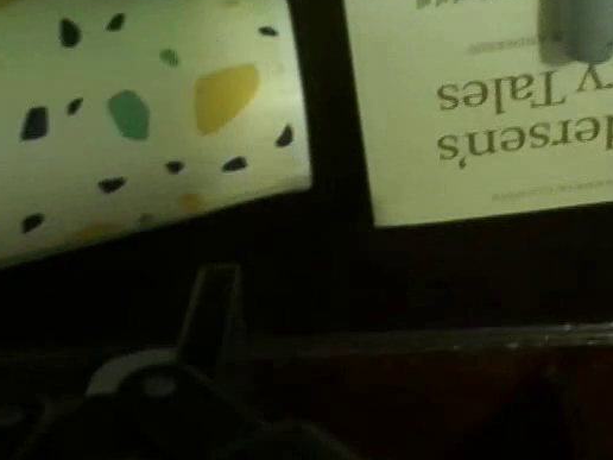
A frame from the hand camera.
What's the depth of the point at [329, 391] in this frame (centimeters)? 34.7 cm.
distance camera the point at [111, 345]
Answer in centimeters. 33.7 cm.
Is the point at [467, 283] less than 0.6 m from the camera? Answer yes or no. Yes.
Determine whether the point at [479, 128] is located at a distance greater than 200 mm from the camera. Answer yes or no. Yes.
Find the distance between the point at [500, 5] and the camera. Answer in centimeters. 24.3 cm.
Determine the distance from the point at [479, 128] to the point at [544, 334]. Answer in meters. 0.109 m.
